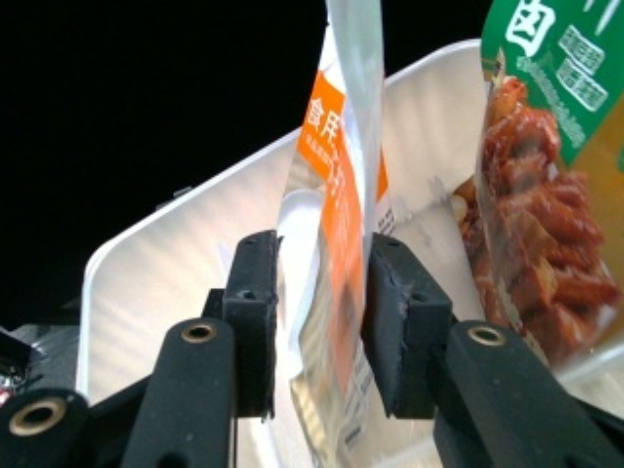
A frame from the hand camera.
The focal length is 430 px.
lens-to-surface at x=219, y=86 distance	84.9 cm.
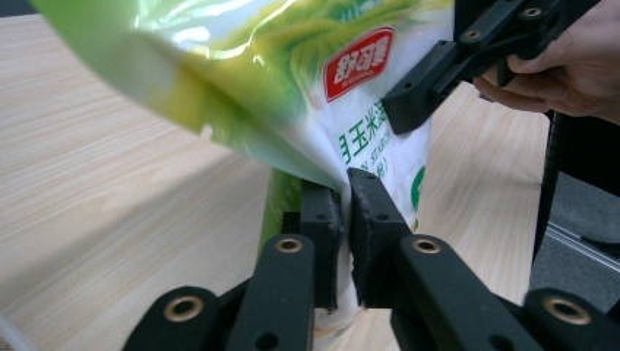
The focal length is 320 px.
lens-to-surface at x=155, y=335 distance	5.1 cm.
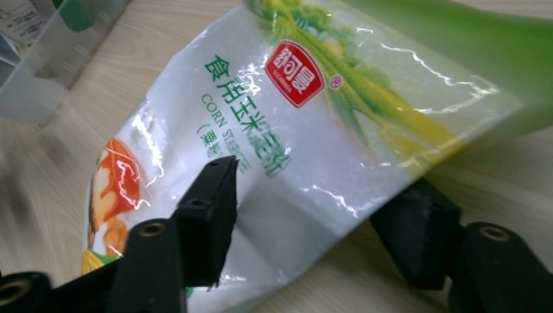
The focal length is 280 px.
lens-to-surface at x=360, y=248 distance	11.9 cm.
